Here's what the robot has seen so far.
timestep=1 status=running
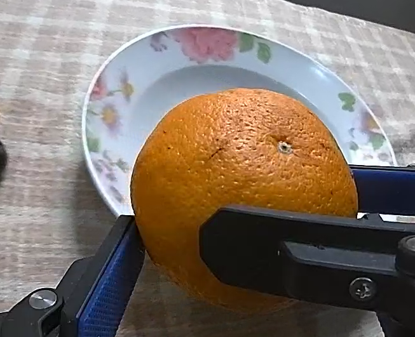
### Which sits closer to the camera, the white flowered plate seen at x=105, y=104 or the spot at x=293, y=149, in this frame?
The spot at x=293, y=149

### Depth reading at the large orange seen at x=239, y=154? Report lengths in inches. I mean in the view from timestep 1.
3.9 in

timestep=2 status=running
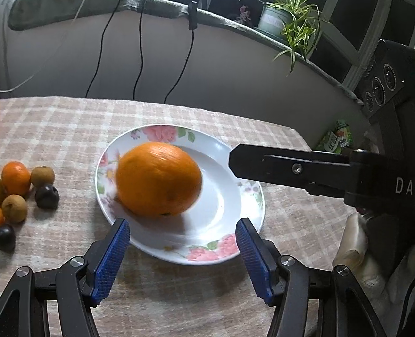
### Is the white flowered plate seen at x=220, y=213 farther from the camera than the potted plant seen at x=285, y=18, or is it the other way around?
The potted plant

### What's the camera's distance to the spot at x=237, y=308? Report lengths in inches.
5.9 in

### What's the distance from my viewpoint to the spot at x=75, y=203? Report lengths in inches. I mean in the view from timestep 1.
7.4 in

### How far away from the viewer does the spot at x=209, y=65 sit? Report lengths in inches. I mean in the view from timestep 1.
9.7 in

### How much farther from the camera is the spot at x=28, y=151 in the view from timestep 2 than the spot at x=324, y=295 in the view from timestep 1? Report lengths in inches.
4.1 in

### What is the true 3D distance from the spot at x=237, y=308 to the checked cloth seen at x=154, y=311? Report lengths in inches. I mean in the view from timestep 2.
2.9 in

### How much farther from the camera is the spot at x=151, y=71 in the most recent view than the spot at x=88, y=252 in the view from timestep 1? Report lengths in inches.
9.8 in

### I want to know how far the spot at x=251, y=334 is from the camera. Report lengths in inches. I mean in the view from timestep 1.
6.7 in

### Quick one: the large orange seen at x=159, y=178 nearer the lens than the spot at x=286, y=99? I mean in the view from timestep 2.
Yes

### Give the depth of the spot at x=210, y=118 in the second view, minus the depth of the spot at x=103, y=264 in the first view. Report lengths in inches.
11.1 in

